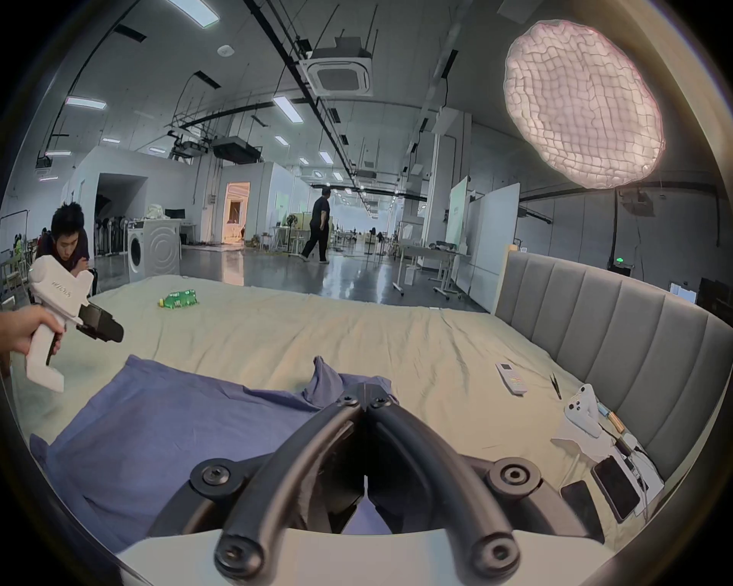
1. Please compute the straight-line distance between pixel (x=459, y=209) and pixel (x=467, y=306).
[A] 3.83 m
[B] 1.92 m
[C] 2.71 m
B
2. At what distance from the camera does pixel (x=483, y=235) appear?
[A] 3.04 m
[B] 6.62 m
A
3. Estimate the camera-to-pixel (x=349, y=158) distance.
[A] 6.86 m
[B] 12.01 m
A
